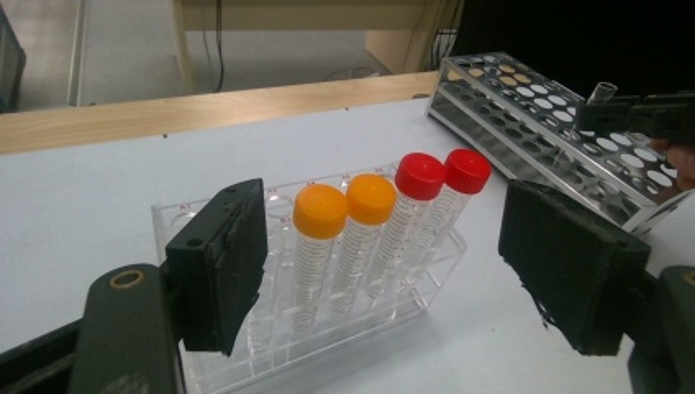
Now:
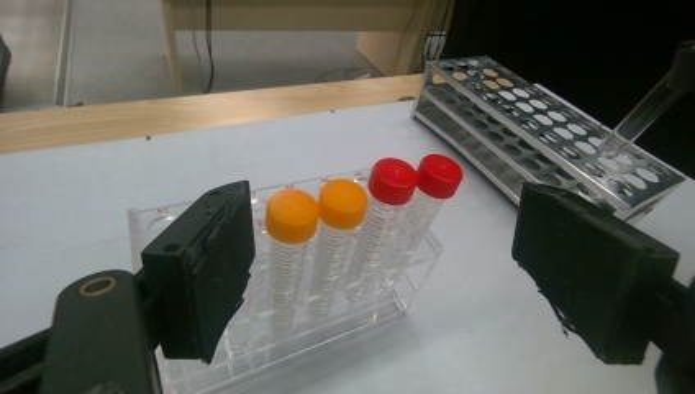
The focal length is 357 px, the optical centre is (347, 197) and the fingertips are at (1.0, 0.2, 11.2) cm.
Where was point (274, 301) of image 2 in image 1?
[298, 297]
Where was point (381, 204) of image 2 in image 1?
[407, 199]
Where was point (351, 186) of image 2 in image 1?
[379, 181]
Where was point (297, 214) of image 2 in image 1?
[326, 209]
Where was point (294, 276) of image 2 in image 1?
[319, 273]
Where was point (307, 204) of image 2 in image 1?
[336, 199]
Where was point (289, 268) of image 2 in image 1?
[315, 264]
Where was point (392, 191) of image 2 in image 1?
[420, 186]
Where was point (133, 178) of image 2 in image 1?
[151, 175]
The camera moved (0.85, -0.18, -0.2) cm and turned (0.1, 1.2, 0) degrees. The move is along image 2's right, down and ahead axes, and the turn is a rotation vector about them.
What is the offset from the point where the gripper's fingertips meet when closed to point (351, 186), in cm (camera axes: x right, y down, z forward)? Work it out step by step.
Same point in image 1: (379, 181)
Lens distortion: small
Corrected for the turn = (379, 181) rotated by (-0.1, -1.2, 0) degrees = (371, 182)
Shift in x = 371 − 351 = 20 px
Pixels from centre = 371 − 347 = 24 px
Depth = (focal length × move right − pixels from centre × move ahead) ÷ shift = (357 × 0.85 − 24 × (-0.2)) ÷ 20 = (303.45 − (-4.8)) ÷ 20 = 308.25 ÷ 20 = 15.4 cm
Right of the camera = (x − centre x) × depth ÷ focal length = (351 − 347) × 15.4 ÷ 357 = 0.2 cm
Down from the camera = (y − centre y) × depth ÷ focal length = (186 − 197) × 15.4 ÷ 357 = -0.5 cm
Offset = (right, down, depth) − fingertips = (0.2, -0.5, 15.4) − (1.0, 0.2, 11.2) = (-0.8, -0.7, 4.2) cm
Would closing now pinch that exact spot? no
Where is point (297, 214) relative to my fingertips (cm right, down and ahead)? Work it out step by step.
Same point in image 1: (326, 209)
Lens distortion: small
Corrected for the turn = (326, 209) rotated by (-0.1, -1.2, 0) degrees = (318, 210)
Shift in x = 318 − 297 = 21 px
Pixels from centre = 318 − 347 = -29 px
Depth = (focal length × move right − pixels from centre × move ahead) ÷ shift = (357 × 0.85 − (-29) × (-0.2)) ÷ 21 = (303.45 − 5.8) ÷ 21 = 297.65 ÷ 21 = 14.2 cm
Right of the camera = (x − centre x) × depth ÷ focal length = (297 − 347) × 14.2 ÷ 357 = -2.0 cm
Down from the camera = (y − centre y) × depth ÷ focal length = (214 − 197) × 14.2 ÷ 357 = 0.7 cm
Offset = (right, down, depth) − fingertips = (-2.0, 0.7, 14.2) − (1.0, 0.2, 11.2) = (-3.0, 0.5, 3.0) cm
Would closing now pinch that exact spot? no
